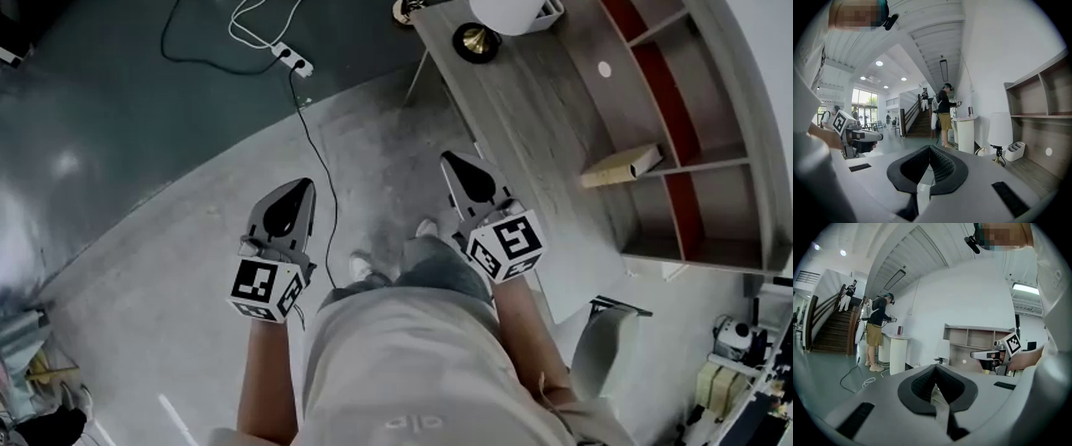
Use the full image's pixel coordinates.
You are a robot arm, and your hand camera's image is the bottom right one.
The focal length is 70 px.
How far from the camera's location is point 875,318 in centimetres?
93.0

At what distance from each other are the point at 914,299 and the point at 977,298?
1.486 metres

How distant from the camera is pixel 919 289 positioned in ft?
5.262

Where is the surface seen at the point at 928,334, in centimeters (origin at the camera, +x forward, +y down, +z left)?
(124.7, 1.3, 9.5)

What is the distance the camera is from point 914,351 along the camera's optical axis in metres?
1.391

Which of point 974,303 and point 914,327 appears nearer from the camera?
point 974,303

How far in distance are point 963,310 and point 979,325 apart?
337 mm

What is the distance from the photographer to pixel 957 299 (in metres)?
1.012

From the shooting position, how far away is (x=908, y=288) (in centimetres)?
199.1

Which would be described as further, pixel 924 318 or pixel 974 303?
pixel 924 318

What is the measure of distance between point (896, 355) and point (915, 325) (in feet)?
2.517

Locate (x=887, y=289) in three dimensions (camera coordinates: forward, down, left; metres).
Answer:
(1.848, -1.616, 1.660)

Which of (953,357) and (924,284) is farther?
(924,284)

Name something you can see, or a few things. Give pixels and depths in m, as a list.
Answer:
- person (876,332): 0.970 m

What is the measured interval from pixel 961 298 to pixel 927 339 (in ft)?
3.144

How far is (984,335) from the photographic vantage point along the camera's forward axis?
749mm

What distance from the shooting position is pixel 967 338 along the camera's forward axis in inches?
33.78

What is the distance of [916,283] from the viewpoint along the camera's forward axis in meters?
1.763
